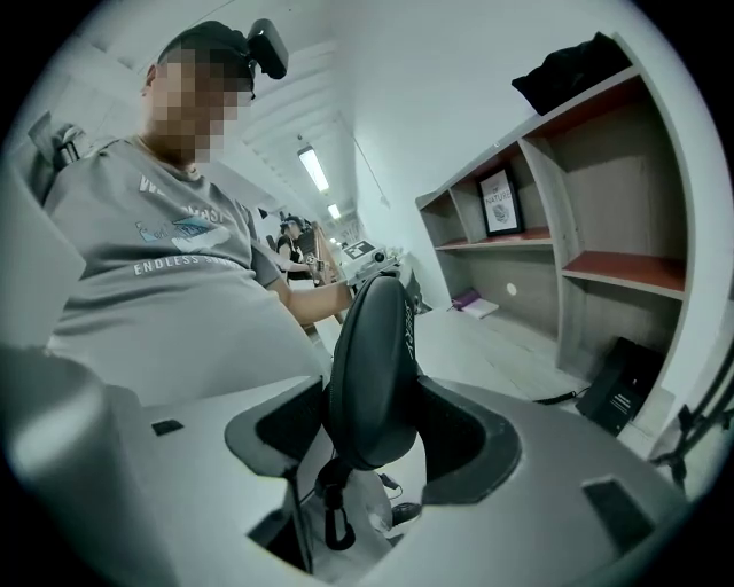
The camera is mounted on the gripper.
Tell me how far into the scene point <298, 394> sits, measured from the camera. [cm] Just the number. 8.0
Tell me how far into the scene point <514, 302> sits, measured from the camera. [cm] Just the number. 58.0
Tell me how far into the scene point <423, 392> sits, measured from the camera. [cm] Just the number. 9.0
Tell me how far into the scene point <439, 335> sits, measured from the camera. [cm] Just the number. 73.6
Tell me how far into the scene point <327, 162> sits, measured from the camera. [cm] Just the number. 236.6
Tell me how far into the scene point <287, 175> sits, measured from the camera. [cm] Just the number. 226.5
